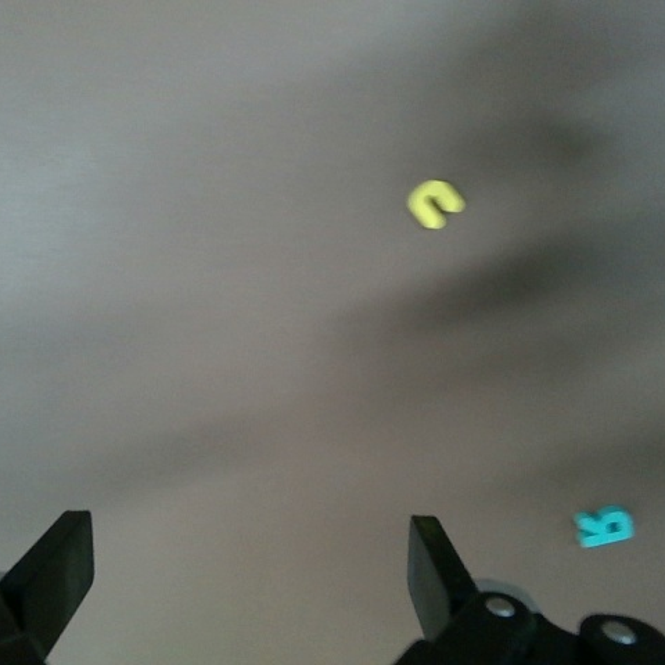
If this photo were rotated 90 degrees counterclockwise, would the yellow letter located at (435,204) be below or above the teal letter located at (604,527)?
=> below
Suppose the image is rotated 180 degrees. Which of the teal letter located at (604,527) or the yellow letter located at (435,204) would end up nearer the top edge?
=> the teal letter
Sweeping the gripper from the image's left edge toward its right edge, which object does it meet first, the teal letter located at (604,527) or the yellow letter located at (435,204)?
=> the yellow letter
